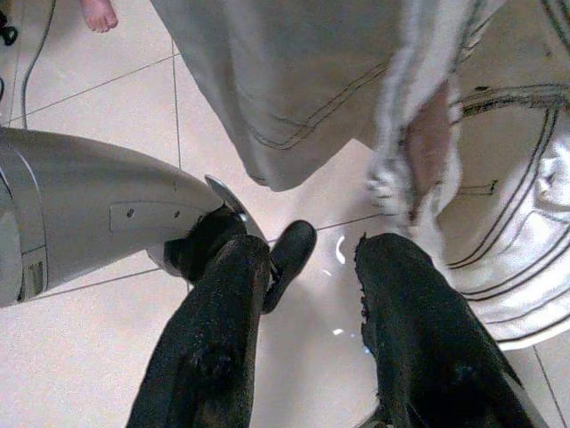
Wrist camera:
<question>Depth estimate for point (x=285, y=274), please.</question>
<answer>Approx. 671 mm.</answer>
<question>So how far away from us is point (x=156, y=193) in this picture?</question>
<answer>Approx. 263 mm.</answer>
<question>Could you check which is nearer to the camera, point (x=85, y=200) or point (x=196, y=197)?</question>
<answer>Point (x=85, y=200).</answer>
